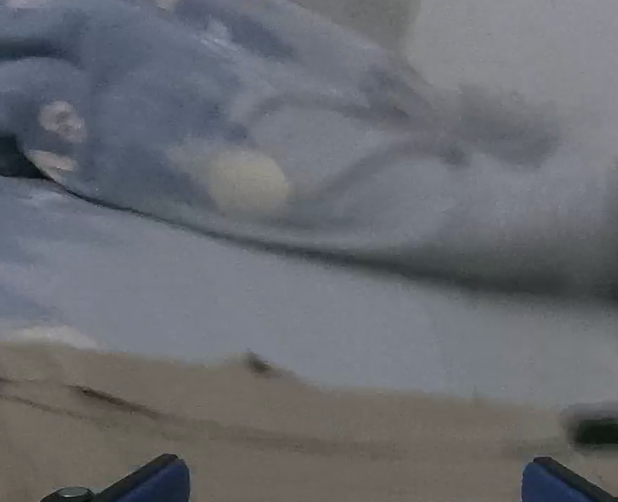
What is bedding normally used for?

keeping warm while sleeping

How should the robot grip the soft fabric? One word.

gently

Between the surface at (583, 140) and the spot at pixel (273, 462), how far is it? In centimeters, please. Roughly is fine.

about 68 centimeters

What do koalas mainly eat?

eucalyptus leaves

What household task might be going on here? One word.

bedmaking

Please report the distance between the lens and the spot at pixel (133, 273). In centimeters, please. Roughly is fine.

about 43 centimeters

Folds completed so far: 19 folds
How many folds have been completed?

19 folds have been completed.

